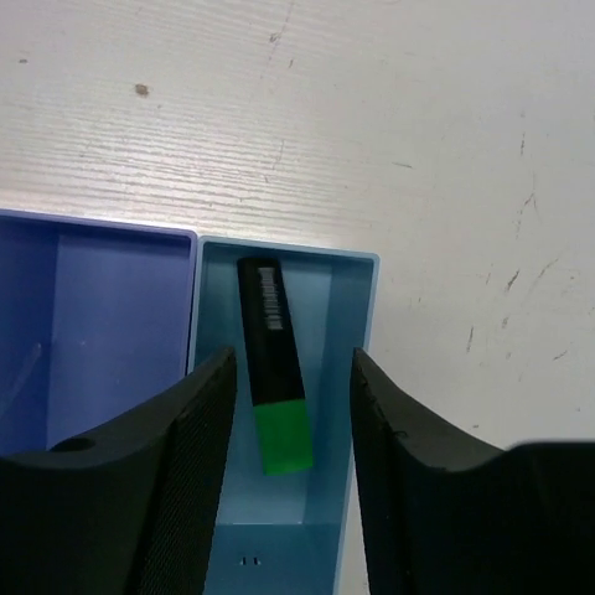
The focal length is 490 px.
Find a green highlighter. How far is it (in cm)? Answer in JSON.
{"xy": [272, 356], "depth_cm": 24.9}
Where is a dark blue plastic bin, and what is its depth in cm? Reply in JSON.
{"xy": [87, 304], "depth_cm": 24.5}
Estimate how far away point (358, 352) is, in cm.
14.4
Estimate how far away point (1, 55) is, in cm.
22.6
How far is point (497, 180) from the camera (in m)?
0.28
